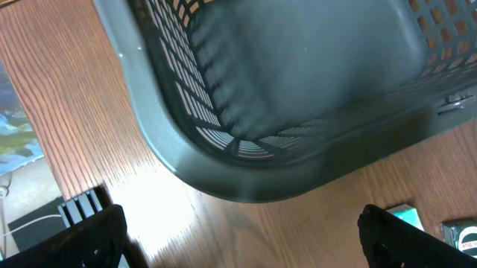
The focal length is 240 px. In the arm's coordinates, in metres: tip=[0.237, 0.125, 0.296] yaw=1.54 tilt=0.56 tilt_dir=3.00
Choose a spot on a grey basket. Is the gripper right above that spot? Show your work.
Grey basket: pixel (298, 89)
Spot straight below the gripper: (232, 198)
Error right in the image ~ 0.119 m
Error up in the image ~ 0.142 m
Image right, in the arm's axes = (cos(yaw), sin(yaw)) = (cos(1.54), sin(1.54)) = (0.031, 1.000)
Image up, in the arm's axes = (-sin(yaw), cos(yaw)) = (-1.000, 0.031)
Move = error right * image right + error up * image up = 0.119 * (0.031, 1.000) + 0.142 * (-1.000, 0.031) = (-0.138, 0.123) m
Goal = tip + move = (0.237, 0.125) + (-0.138, 0.123) = (0.099, 0.248) m
Distance to move = sqrt((-0.138)**2 + 0.123**2) = 0.185 m
Lined up (within 0.02 m)? 0.185 >= 0.02, so no
